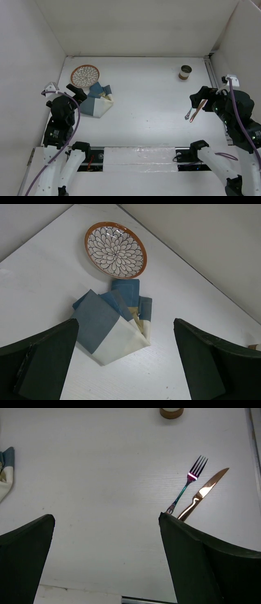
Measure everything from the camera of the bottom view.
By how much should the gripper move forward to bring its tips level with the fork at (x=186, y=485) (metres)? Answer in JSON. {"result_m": 0.235}
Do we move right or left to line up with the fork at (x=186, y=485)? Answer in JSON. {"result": "right"}
